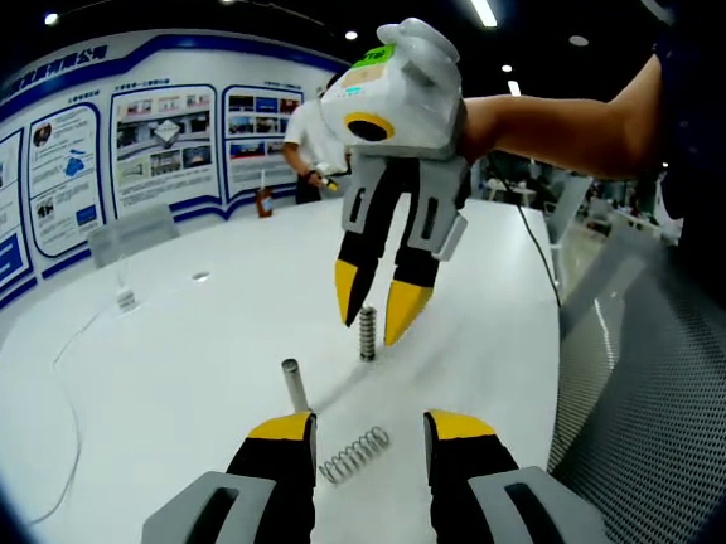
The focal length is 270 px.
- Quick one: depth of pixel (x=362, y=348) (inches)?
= 9.6
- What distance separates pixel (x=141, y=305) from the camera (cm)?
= 35.8
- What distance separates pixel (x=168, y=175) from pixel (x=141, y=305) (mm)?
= 1863
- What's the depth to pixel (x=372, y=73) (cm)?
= 10.8
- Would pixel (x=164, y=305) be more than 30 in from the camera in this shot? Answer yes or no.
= no
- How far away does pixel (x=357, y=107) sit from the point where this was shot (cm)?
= 11.4
